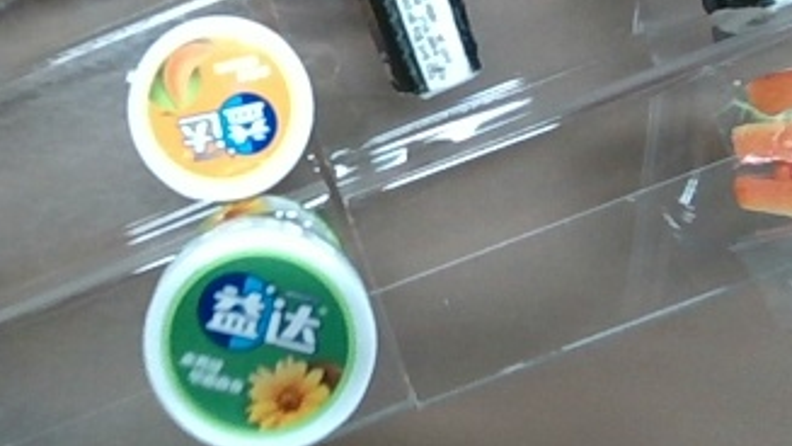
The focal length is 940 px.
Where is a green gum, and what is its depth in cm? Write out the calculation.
Location: (260, 328)
Edges: (198, 238), (319, 440)
Apparent span = √((319 − 198)² + (440 − 238)²) = 235 px
Real span ≈ 5.6 cm
Depth = focal length × real span ÷ apparent span = 940 × 5.6 ÷ 235 = 22.4 cm
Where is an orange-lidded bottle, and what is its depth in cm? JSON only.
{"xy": [221, 107], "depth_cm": 27.5}
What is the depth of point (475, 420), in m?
0.461
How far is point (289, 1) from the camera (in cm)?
43.9
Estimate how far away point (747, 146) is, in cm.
29.3
